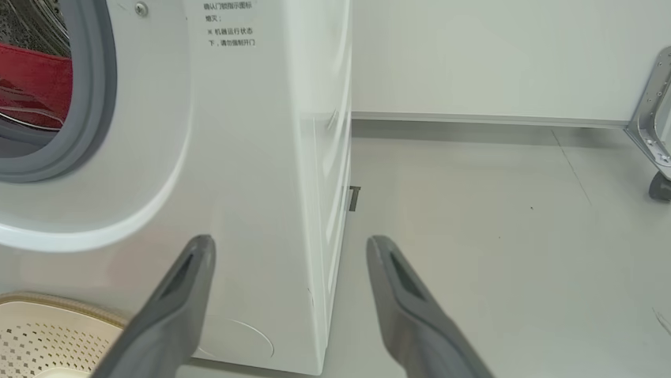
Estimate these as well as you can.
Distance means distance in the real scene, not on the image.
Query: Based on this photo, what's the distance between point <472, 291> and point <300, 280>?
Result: Approximately 36.6cm.
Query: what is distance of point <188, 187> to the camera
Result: Approximately 31.0cm.
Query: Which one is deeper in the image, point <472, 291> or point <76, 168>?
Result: Point <472, 291>.
